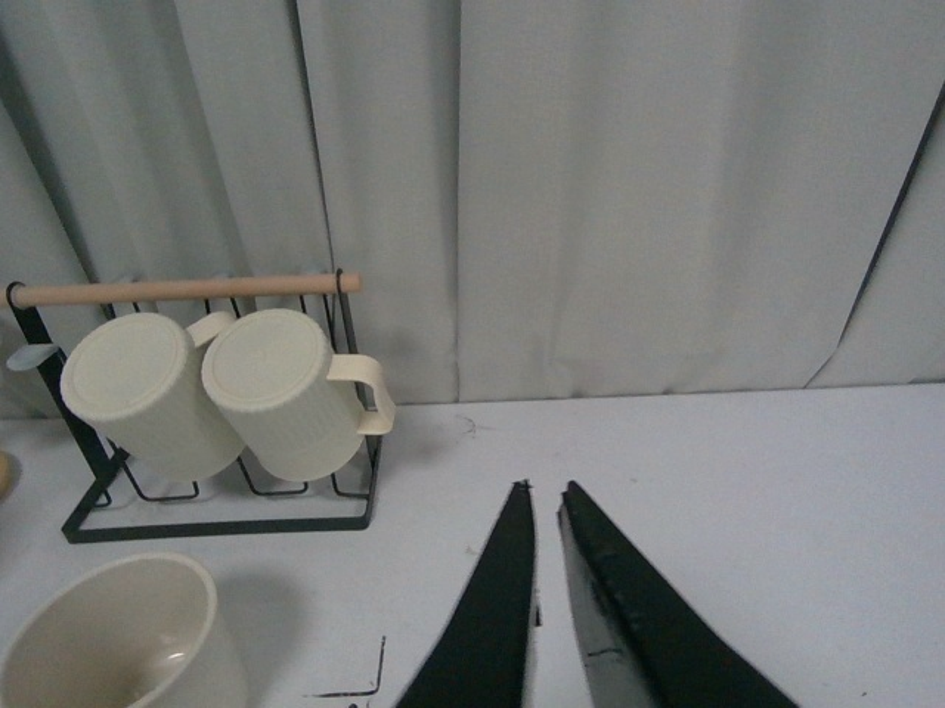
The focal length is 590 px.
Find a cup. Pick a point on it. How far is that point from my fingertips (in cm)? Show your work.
Where the fingertips would meet: at (519, 493), depth ≈ 10.0 cm
Cup: at (276, 382), depth ≈ 33.6 cm
Forward = object depth - fingertip depth = 33.6 - 10.0 = 23.6 cm
Right of the fingertips ≈ -12.0 cm
Down from the fingertips ≈ -1.0 cm
Straight-line distance = √(forward² + right² + down²) = √(23.6² + (-12.0)² + (-1.0)²) = 26.5 cm
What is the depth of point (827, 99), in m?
0.383
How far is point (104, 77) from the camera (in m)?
0.362
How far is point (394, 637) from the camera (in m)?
0.365
